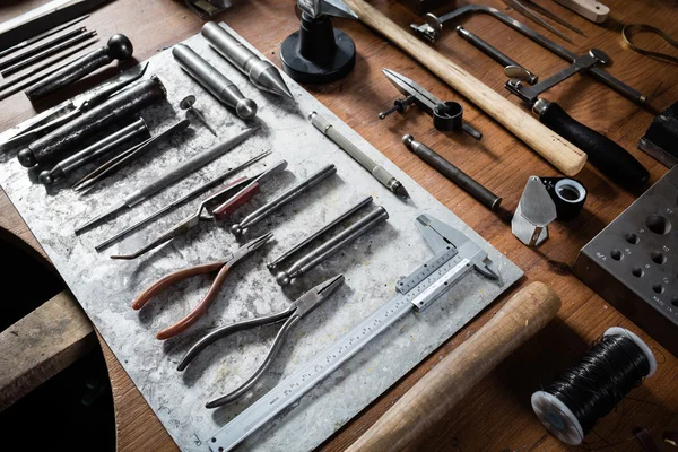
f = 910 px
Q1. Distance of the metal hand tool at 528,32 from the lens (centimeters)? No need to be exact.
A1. 85 cm

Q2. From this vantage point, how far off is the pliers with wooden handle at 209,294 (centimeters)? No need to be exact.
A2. 66 cm

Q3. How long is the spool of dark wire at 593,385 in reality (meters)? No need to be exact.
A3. 0.09 m

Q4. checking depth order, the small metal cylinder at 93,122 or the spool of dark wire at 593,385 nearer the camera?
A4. The spool of dark wire

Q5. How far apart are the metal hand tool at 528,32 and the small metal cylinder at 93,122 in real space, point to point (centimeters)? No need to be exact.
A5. 40 cm

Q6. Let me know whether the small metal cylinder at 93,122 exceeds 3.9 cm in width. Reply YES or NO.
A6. NO

